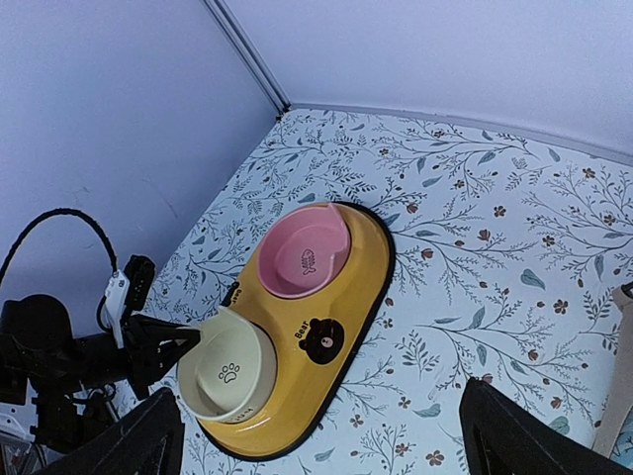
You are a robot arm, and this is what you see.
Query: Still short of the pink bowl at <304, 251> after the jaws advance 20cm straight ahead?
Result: yes
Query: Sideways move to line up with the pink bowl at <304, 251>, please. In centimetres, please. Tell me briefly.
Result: 1.8cm left, approximately.
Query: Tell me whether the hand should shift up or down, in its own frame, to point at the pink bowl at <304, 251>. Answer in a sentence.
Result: The gripper should go down.
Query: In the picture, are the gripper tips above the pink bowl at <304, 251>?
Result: No.
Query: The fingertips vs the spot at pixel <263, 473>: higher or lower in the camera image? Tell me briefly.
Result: The fingertips are higher in the camera image.
